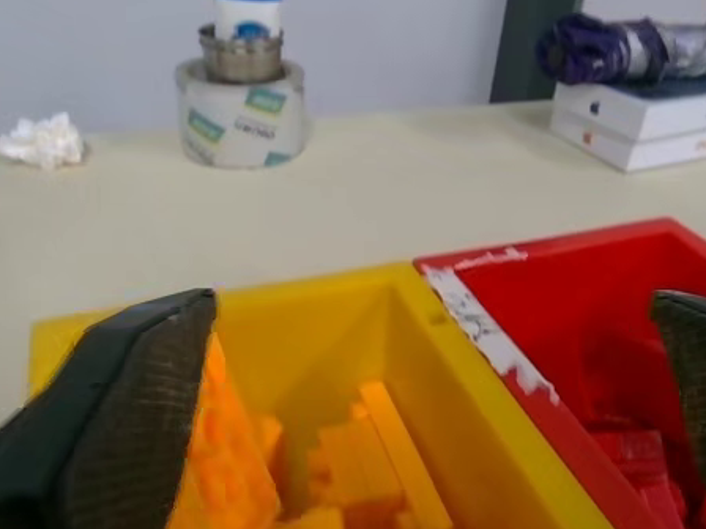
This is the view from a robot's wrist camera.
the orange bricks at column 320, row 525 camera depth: 0.17 m.
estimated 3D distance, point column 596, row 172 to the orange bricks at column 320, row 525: 0.40 m.
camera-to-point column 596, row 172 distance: 0.49 m.
